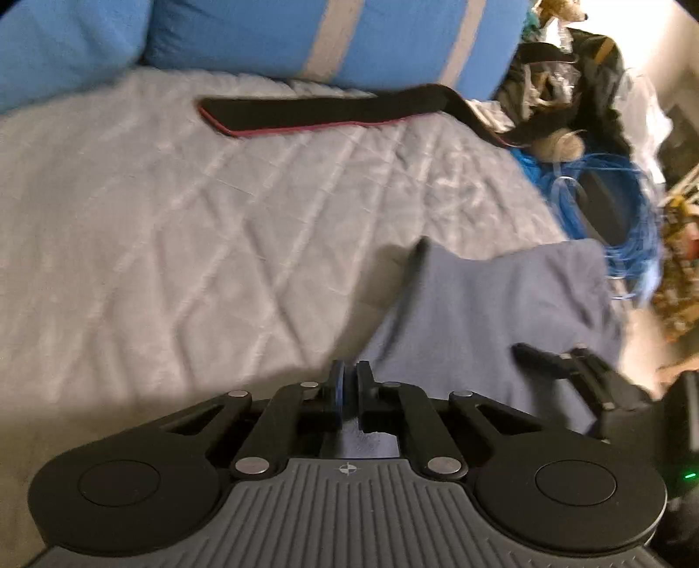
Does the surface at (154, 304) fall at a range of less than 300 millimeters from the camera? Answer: yes
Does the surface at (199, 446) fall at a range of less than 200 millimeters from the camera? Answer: yes
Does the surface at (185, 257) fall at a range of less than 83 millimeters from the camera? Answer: no
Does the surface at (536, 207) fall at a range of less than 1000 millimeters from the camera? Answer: yes
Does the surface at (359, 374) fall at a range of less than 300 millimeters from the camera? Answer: yes
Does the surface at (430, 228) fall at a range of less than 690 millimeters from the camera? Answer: yes
